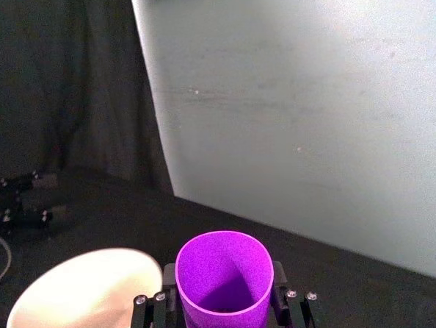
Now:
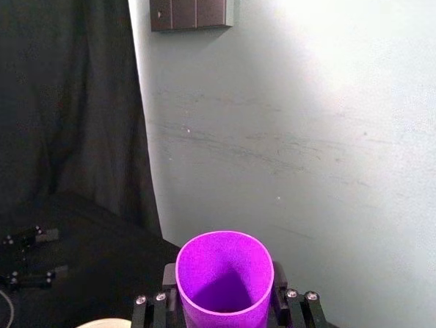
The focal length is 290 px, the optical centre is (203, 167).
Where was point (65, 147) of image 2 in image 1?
[71, 119]
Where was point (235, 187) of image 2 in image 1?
[250, 145]
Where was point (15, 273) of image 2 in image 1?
[7, 211]
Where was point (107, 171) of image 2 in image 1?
[116, 144]
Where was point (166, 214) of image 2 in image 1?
[181, 187]
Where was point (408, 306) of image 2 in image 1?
out of view
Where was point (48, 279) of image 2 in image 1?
[44, 218]
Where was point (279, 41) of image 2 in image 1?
out of view
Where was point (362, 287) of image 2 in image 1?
[401, 237]
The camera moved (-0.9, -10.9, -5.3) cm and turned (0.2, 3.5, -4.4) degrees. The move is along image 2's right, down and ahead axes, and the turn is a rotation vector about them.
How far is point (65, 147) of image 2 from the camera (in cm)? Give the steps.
Match in image 1: (71, 119)
Lens distortion: small
With the camera's turn undone = (71, 119) rotated by (-0.2, -3.5, 4.4) degrees = (53, 108)
Disparity in y = 108 - 147 = -39 px
Pixels from centre = 108 - 167 = -59 px
Depth = (focal length * move down - pixels from centre * move ahead) / disparity = (290 * (-10.9) - (-59) * (-5.3)) / (-39) = (-3161 - 312.7) / (-39) = -3473.7 / (-39) = 89.1 cm
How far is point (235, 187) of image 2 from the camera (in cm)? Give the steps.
Match in image 1: (250, 145)
Lens distortion: small
With the camera's turn undone = (250, 145) rotated by (-0.2, -3.5, 4.4) degrees = (233, 149)
Disparity in y = 149 - 187 = -38 px
Pixels from centre = 149 - 167 = -18 px
Depth = (focal length * move down - pixels from centre * move ahead) / disparity = (290 * (-10.9) - (-18) * (-5.3)) / (-38) = (-3161 - 95.4) / (-38) = -3256.4 / (-38) = 85.7 cm
